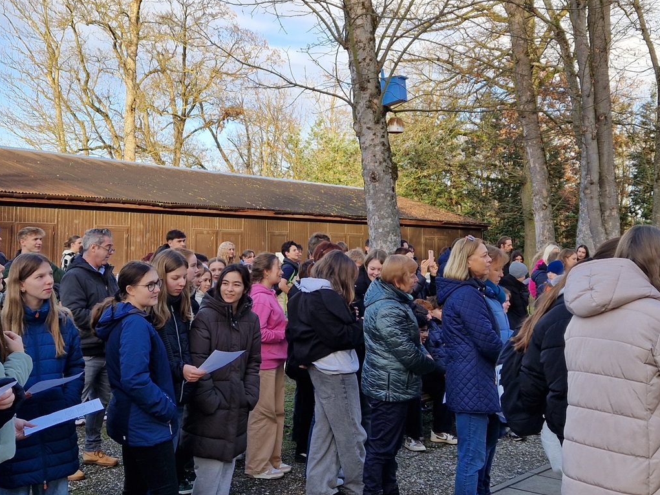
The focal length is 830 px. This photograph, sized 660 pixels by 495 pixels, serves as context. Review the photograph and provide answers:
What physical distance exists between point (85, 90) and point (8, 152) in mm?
9355

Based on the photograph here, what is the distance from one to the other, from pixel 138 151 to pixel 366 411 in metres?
25.9

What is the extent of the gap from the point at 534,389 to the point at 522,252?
1043 inches

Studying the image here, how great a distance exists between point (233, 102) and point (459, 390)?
31055 millimetres

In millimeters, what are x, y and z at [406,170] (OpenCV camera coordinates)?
(3166, -3202, 33810)

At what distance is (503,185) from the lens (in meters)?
31.5

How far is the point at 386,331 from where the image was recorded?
566 centimetres

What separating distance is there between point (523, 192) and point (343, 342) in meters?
22.9

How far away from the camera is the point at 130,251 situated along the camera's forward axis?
20368 mm

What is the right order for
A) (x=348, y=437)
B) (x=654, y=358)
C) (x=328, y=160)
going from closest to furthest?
(x=654, y=358), (x=348, y=437), (x=328, y=160)

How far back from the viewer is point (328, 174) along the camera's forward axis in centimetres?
4423

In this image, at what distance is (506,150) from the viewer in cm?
2957

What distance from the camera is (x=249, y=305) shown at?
572 centimetres

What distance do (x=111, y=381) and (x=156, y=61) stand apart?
28625 mm

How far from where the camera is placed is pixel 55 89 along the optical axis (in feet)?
102

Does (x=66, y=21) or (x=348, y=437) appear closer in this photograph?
(x=348, y=437)

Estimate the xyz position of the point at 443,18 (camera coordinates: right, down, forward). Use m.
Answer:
(1.73, -3.52, 12.42)

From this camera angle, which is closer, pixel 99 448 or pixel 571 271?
pixel 571 271

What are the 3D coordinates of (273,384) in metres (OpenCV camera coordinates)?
(-0.48, 1.15, 7.09)

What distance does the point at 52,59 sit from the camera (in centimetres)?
3089

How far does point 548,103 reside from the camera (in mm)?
27074

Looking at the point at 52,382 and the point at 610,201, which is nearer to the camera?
the point at 52,382

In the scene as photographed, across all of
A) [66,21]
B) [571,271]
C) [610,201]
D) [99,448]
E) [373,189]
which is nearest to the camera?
[571,271]
